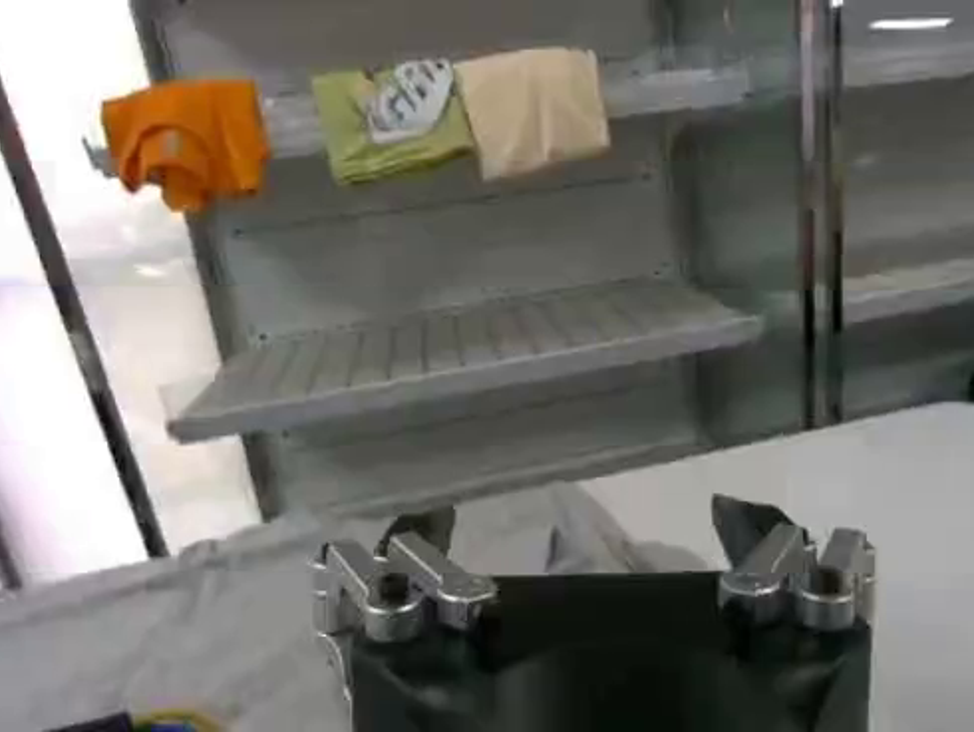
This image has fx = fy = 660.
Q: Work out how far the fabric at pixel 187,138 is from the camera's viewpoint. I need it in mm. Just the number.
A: 823
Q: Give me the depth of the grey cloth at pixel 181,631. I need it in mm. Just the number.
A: 361
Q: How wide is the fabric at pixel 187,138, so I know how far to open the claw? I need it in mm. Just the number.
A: 188
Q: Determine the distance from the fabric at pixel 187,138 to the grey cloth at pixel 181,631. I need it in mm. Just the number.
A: 694
